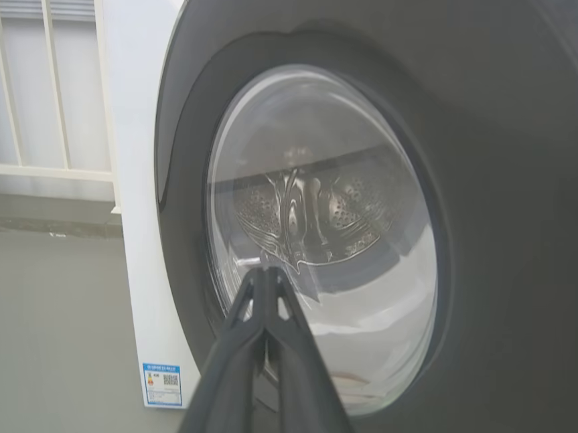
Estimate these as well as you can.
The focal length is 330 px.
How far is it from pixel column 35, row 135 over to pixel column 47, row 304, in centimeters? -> approx. 65.9 cm
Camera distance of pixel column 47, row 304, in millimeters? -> approx. 883 mm
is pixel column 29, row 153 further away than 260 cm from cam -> no
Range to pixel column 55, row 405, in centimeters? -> approx. 61.2 cm
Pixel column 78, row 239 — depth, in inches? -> approx. 49.2 in
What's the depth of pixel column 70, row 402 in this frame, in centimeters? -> approx. 62.3 cm
